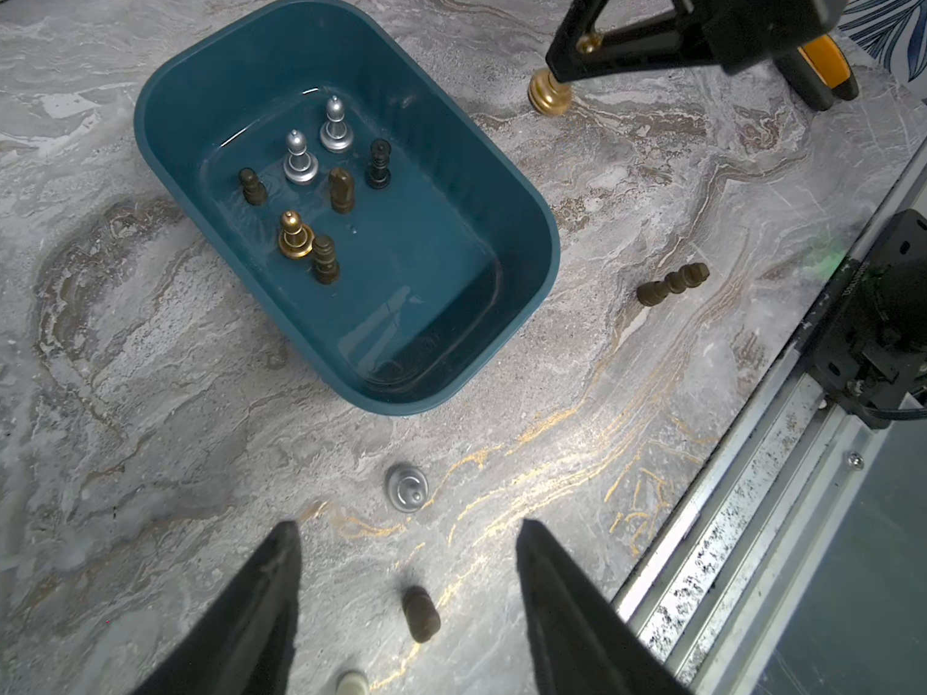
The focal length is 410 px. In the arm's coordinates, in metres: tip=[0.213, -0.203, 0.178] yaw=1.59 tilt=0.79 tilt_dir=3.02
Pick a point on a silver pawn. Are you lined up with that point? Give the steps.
Silver pawn: pixel (333, 131)
Going straight down, the gripper lands at: (375, 487)
Gap right in the image ≈ -0.036 m
Gap up in the image ≈ 0.225 m
Image right, in the arm's axes = (cos(yaw), sin(yaw)) = (cos(1.59), sin(1.59)) = (-0.019, 1.000)
Image up, in the arm's axes = (-sin(yaw), cos(yaw)) = (-1.000, -0.019)
Move = gap right * image right + gap up * image up = -0.036 * (-0.019, 1.000) + 0.225 * (-1.000, -0.019) = (-0.224, -0.040) m
New position = tip + move = (0.213, -0.203) + (-0.224, -0.040) = (-0.011, -0.243) m
Distance to move = sqrt((-0.224)^2 + (-0.040)^2) = 0.228 m
Lined up (within 0.02 m)? 0.228 >= 0.02, so no
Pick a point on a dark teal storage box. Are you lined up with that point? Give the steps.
Dark teal storage box: pixel (447, 243)
Going straight down, the gripper lands at: (375, 487)
Gap right in the image ≈ 0.049 m
Gap up in the image ≈ 0.155 m
Image right, in the arm's axes = (cos(yaw), sin(yaw)) = (cos(1.59), sin(1.59)) = (-0.019, 1.000)
Image up, in the arm's axes = (-sin(yaw), cos(yaw)) = (-1.000, -0.019)
Move = gap right * image right + gap up * image up = 0.049 * (-0.019, 1.000) + 0.155 * (-1.000, -0.019) = (-0.156, 0.046) m
New position = tip + move = (0.213, -0.203) + (-0.156, 0.046) = (0.057, -0.157) m
Distance to move = sqrt((-0.156)^2 + 0.046^2) = 0.163 m
Lined up (within 0.02 m)? 0.163 >= 0.02, so no
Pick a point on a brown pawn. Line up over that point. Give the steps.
Brown pawn: pixel (342, 179)
Going straight down, the gripper lands at: (375, 487)
Gap right in the image ≈ -0.028 m
Gap up in the image ≈ 0.176 m
Image right, in the arm's axes = (cos(yaw), sin(yaw)) = (cos(1.59), sin(1.59)) = (-0.019, 1.000)
Image up, in the arm's axes = (-sin(yaw), cos(yaw)) = (-1.000, -0.019)
Move = gap right * image right + gap up * image up = -0.028 * (-0.019, 1.000) + 0.176 * (-1.000, -0.019) = (-0.175, -0.031) m
New position = tip + move = (0.213, -0.203) + (-0.175, -0.031) = (0.038, -0.234) m
Distance to move = sqrt((-0.175)^2 + (-0.031)^2) = 0.178 m
Lined up already (within 0.02 m)? 0.178 >= 0.02, so no
